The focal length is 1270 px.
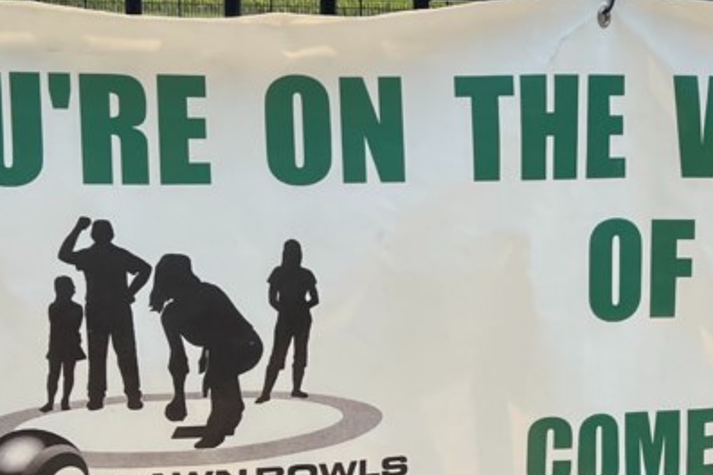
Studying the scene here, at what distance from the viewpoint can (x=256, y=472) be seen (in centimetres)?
206

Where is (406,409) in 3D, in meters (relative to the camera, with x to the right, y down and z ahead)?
(0.08, 0.28, 2.07)

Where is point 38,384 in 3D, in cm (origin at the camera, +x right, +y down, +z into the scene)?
(-49, 23, 203)

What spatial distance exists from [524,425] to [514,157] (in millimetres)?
444

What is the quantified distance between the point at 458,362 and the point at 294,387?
10.5 inches

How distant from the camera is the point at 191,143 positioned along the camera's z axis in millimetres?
2009

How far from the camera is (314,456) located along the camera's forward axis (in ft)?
6.77

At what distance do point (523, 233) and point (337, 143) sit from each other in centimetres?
33

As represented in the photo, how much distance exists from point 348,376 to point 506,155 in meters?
0.44

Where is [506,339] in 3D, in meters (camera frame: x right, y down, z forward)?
(0.25, 0.17, 2.06)

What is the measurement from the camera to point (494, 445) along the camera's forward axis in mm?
2083

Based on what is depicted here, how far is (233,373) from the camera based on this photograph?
203 cm

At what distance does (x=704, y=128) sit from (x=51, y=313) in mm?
1075

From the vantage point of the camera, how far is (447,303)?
2.06 metres

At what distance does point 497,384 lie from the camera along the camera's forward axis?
207 cm

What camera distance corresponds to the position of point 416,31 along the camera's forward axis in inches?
79.1

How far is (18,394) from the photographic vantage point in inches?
80.2

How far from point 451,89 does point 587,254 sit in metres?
0.35
